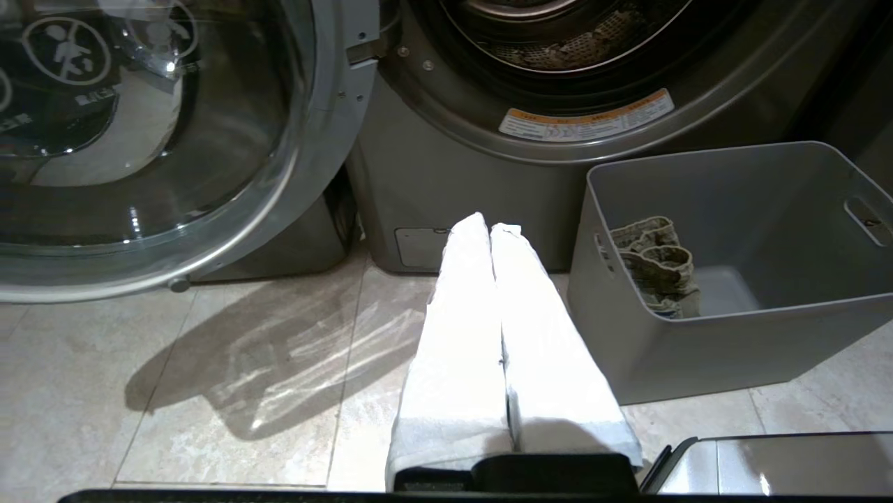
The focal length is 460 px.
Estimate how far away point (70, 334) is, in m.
0.86
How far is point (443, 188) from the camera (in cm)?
70.8
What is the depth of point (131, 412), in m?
0.76
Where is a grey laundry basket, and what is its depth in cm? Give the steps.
Position in the image: (767, 205)
Edge pixels: (718, 150), (747, 386)
Apparent size = √((747 - 718)² + (386 - 150)²) = 238 px
Real size ≈ 36.3 cm
Distance from the camera = focal length × real size / apparent size = 460 × 36.3 / 238 = 70.2 cm
